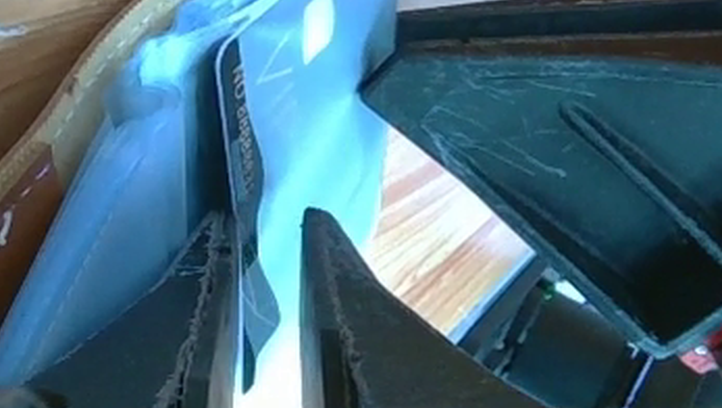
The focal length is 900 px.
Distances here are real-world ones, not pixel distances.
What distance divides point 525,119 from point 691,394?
1.215ft

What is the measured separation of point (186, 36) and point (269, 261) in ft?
0.16

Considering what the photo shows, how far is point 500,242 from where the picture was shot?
440 mm

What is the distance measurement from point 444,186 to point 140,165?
19.2cm

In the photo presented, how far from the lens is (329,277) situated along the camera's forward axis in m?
0.11

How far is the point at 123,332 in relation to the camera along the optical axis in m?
0.09

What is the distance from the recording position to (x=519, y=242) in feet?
1.62

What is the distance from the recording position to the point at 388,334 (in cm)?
9.4

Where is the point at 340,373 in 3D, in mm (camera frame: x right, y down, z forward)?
(-2, 15, 84)

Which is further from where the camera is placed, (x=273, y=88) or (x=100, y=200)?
(x=273, y=88)

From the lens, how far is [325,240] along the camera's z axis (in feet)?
0.41

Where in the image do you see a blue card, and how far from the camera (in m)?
[294,103], 0.147 m

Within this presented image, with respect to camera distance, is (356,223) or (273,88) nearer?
(273,88)

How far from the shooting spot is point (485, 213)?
377 mm

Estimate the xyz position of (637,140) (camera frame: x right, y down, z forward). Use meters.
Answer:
(0.051, -0.012, 0.171)

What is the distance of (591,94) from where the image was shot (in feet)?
0.54

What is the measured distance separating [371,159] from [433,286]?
17.1 cm

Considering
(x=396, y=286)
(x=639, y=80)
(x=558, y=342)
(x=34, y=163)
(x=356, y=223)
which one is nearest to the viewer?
(x=34, y=163)
